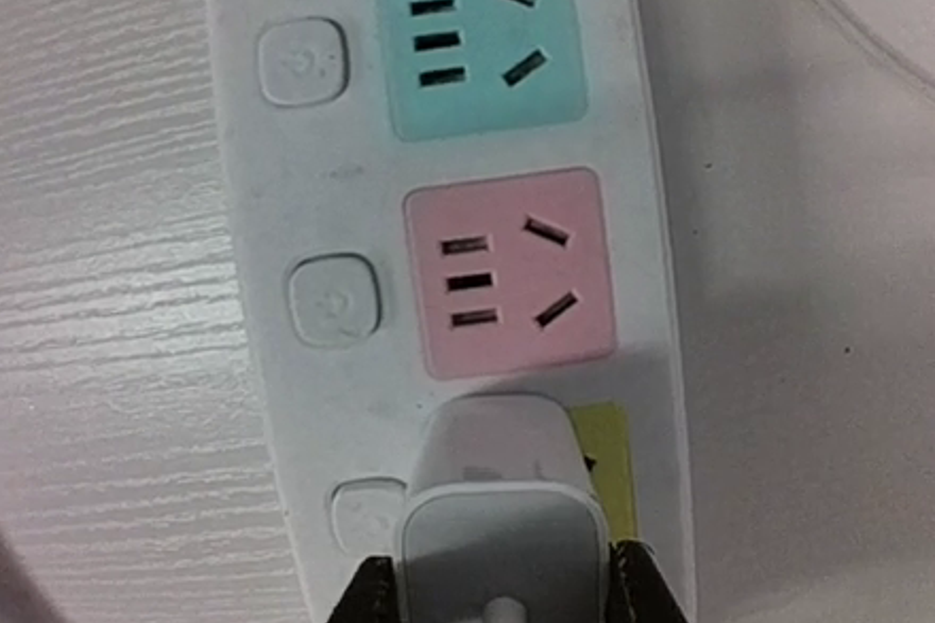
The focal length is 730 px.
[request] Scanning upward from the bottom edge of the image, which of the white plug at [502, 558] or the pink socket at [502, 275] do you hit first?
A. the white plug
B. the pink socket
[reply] A.
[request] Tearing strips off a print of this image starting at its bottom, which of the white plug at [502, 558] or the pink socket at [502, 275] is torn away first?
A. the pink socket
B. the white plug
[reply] B.
